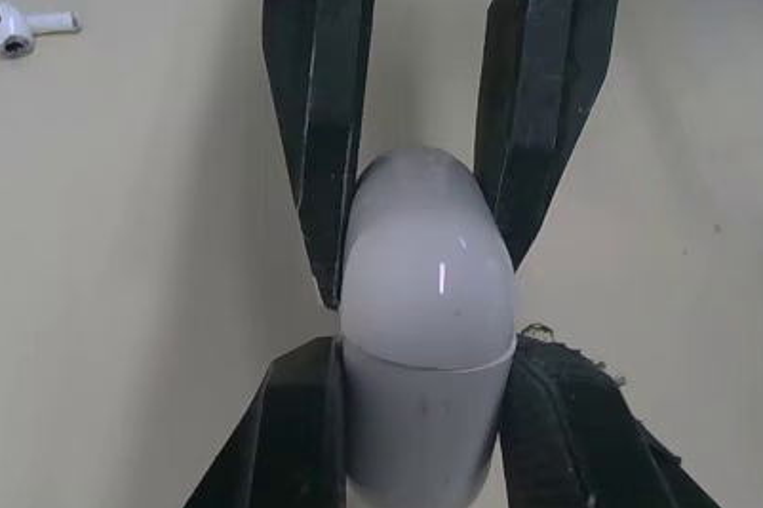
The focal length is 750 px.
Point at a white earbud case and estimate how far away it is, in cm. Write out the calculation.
Position in the image: (423, 301)
Edge pixels: (342, 340), (515, 334)
Size in the image = sqrt((515 - 342)^2 + (340 - 334)^2) = 173 px
True size: about 1.9 cm
Depth = focal length * true size / size in the image = 750 * 1.9 / 173 = 8.2 cm
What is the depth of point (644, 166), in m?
0.223
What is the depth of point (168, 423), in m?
0.165
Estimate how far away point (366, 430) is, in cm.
8.5
